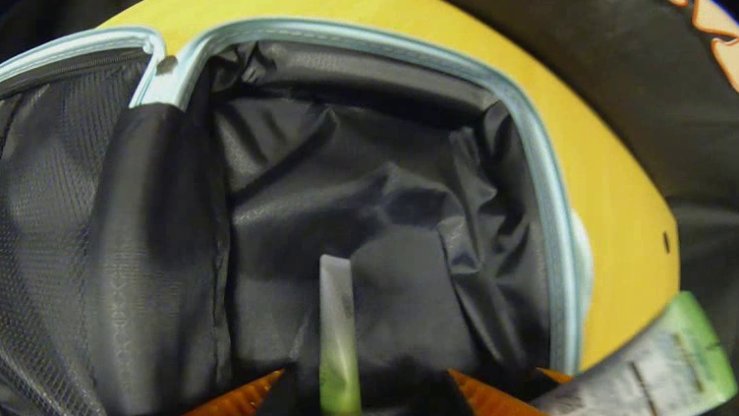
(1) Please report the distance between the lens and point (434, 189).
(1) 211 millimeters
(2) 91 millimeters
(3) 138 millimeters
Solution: 1
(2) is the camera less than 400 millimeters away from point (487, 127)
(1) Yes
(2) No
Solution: 1
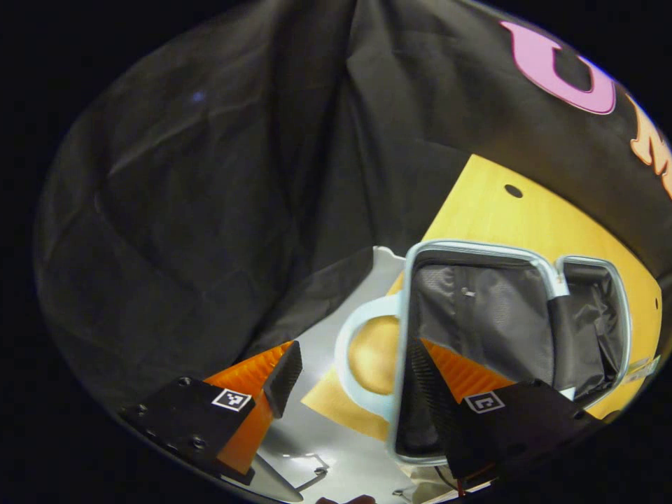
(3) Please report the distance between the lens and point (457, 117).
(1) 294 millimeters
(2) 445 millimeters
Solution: 2
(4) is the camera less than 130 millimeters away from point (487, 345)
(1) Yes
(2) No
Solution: 2
